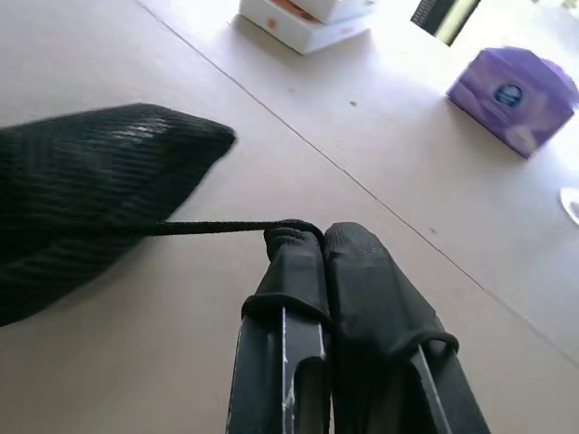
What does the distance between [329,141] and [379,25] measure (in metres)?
0.295

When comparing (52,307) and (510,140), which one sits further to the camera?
(510,140)

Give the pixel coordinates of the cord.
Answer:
(216, 229)

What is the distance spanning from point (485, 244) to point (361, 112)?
152 millimetres

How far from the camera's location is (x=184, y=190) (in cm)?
17.4

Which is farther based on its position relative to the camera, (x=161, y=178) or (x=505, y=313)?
(x=505, y=313)

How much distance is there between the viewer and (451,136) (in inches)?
14.05

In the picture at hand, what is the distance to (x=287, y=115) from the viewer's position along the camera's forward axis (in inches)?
11.55

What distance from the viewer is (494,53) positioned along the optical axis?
1.183 ft

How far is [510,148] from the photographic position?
0.378m

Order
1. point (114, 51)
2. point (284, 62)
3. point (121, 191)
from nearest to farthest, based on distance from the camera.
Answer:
point (121, 191), point (114, 51), point (284, 62)

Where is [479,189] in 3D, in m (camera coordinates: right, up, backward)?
(0.161, 0.024, -0.312)

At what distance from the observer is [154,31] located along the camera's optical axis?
0.313m

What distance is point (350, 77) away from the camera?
367 mm

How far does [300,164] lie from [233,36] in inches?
6.72

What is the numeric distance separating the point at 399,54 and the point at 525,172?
0.203 m

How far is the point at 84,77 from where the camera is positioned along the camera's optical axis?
0.250 metres

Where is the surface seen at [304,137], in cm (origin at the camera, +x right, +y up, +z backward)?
(1.1, 6.1, -28.3)
